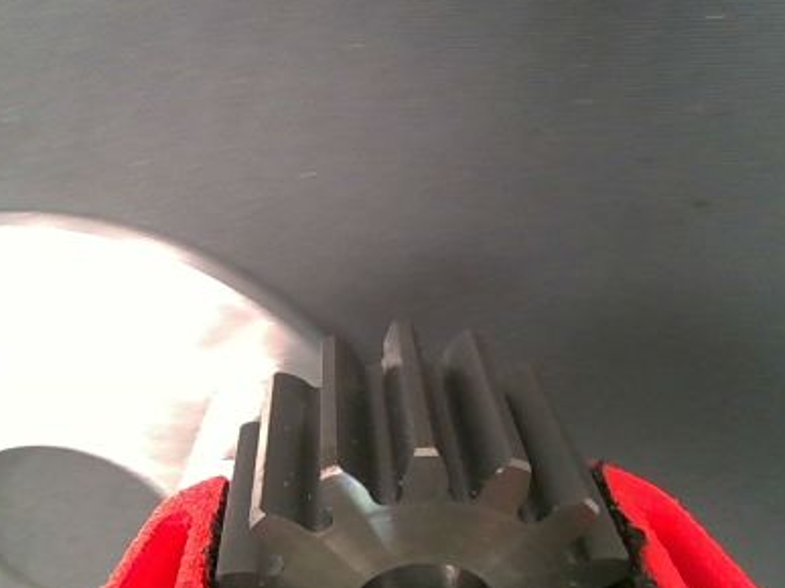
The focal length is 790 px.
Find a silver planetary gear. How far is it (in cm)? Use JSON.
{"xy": [420, 536], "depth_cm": 7.5}
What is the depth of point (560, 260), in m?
0.128
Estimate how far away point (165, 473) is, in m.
0.147
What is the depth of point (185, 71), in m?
0.119
